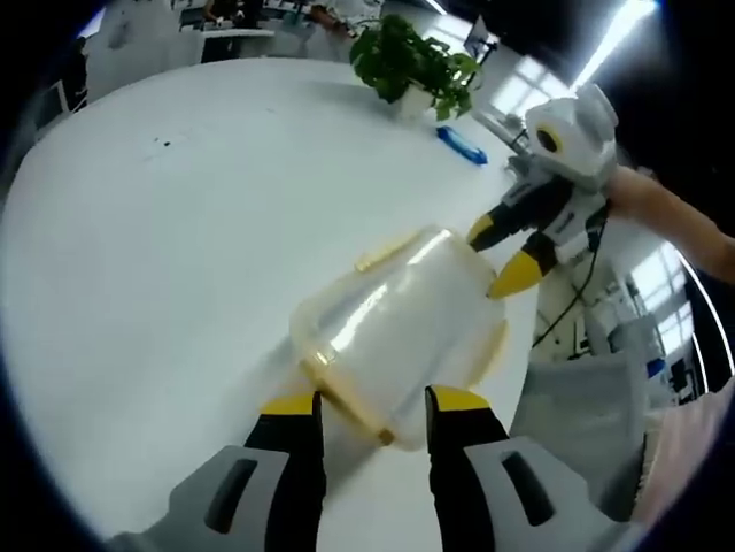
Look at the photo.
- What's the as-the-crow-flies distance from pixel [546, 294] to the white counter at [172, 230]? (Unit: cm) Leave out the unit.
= 270.4
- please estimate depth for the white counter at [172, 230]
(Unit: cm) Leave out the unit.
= 17.1
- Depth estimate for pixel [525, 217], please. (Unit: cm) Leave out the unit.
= 19.9
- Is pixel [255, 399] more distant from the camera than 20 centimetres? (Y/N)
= N
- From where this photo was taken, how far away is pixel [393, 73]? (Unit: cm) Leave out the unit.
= 43.8
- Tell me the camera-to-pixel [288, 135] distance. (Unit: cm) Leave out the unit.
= 32.3
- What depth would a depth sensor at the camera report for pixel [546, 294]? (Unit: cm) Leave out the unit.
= 203.7
